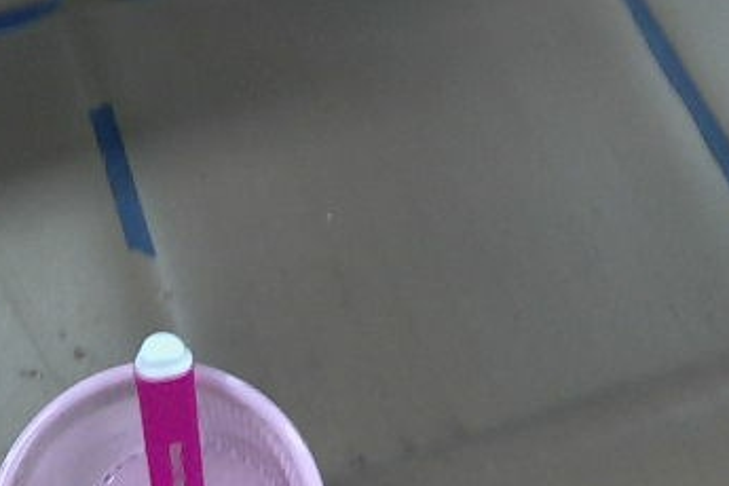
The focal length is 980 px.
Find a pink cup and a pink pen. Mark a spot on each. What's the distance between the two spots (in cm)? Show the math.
Pink cup: at (70, 484), depth ≈ 31.2 cm
Pink pen: at (165, 368), depth ≈ 25.3 cm
Difference in the image plane ≈ 6.0 cm
Depth difference = 31.2 − 25.3 = 5.9 cm
Straight-line distance = √(difference in the image plane² + depth difference²) = √(6.0² + 5.9²) = 8.4 cm
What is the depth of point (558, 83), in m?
0.416
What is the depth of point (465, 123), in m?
0.409
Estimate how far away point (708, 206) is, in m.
0.392
